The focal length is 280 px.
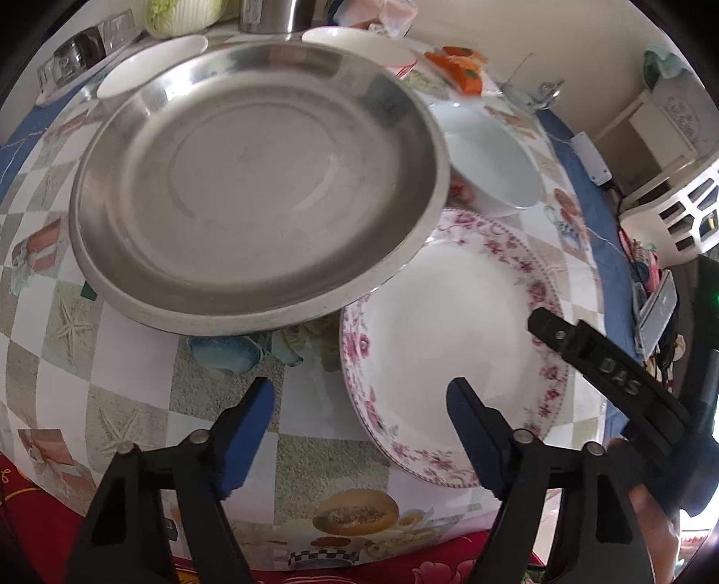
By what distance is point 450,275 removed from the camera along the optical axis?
186mm

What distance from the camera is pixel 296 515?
0.410 ft

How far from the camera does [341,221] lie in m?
0.153

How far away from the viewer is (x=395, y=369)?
0.160 meters

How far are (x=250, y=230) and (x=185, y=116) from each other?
4.94 inches

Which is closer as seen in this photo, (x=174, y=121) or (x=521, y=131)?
(x=174, y=121)

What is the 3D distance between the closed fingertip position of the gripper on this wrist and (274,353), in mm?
51

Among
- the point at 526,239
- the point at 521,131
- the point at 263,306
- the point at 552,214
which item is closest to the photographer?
the point at 263,306

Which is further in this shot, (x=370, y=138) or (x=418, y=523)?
(x=370, y=138)

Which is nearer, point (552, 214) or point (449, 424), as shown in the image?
point (449, 424)

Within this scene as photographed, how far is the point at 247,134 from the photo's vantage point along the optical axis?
0.491 feet

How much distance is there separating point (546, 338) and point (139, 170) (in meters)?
0.282

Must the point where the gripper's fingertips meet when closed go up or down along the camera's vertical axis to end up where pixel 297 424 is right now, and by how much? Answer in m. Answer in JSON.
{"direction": "down", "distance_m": 0.030}

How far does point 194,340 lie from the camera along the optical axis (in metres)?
0.138

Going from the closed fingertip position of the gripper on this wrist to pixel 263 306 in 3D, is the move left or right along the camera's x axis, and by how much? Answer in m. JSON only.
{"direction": "left", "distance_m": 0.039}

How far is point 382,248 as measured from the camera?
131 millimetres

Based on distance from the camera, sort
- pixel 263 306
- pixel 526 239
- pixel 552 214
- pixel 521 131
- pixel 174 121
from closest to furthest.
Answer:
1. pixel 263 306
2. pixel 174 121
3. pixel 526 239
4. pixel 552 214
5. pixel 521 131

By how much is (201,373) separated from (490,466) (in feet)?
0.476

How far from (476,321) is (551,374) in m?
0.080

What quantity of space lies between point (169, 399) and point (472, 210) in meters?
0.234

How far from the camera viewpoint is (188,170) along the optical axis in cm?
13.5

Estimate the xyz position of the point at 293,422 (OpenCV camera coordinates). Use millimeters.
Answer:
(-36, 63, 141)

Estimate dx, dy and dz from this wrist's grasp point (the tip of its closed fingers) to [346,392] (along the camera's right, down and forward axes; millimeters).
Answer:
(-7, 13, 23)

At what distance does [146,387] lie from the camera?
12.2cm

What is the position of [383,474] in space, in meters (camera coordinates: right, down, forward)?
(0.015, 0.100, 0.144)

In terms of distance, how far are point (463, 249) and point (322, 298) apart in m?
0.129

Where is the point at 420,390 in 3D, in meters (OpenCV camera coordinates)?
(0.038, 0.050, 0.161)
